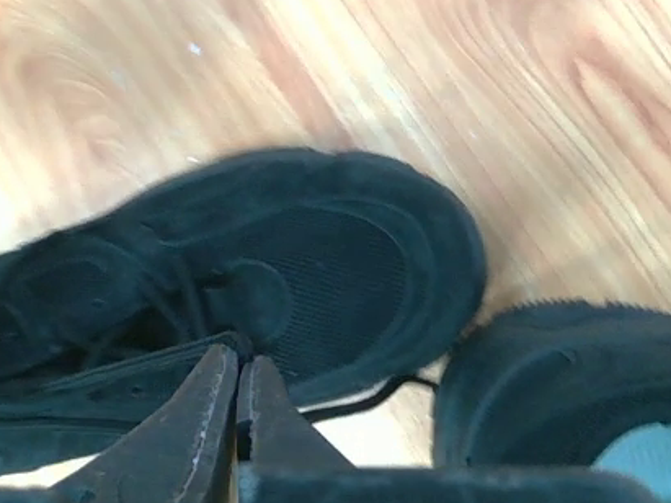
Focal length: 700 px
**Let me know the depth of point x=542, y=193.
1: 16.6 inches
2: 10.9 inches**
2

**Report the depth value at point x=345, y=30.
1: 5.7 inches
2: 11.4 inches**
2

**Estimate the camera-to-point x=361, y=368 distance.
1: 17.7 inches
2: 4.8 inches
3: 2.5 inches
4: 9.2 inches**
4

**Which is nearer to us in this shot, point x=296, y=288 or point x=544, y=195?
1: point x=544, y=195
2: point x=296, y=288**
2

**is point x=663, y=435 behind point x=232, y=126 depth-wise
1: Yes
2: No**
2

